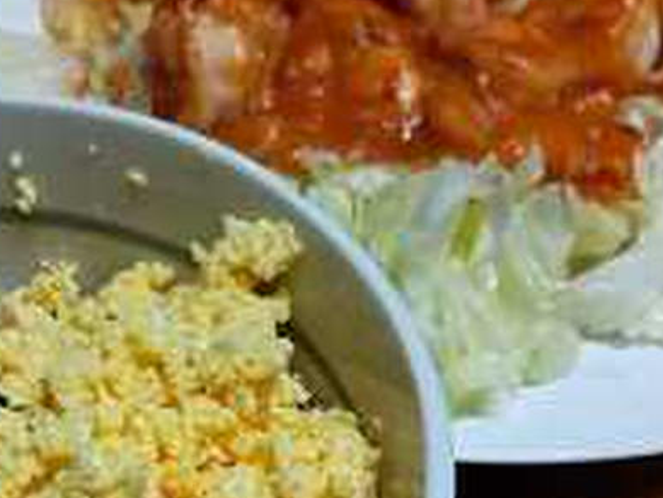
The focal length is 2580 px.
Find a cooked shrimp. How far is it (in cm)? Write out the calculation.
Location: (575, 36)
Edge pixels: (476, 63), (657, 12)
Span in the image = sqrt((657 - 476)^2 + (63 - 12)^2) = 188 px
Actual span ≈ 3.9 cm
Distance = focal length * actual span / span in the image = 2580 * 3.9 / 188 = 53.5 cm
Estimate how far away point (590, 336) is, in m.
0.510
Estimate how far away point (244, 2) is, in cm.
53.9
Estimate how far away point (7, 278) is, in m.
0.455
